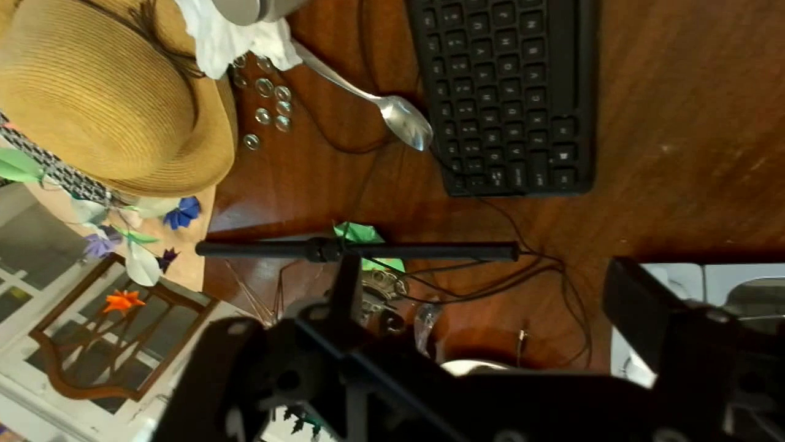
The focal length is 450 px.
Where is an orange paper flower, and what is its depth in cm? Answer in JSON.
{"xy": [124, 299], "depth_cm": 69.6}
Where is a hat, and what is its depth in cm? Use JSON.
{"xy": [102, 99], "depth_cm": 41.1}
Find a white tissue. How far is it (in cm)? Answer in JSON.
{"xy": [224, 38], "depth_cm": 33.7}
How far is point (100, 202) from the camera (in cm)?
67.6
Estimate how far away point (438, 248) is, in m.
0.474
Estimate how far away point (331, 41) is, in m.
0.420
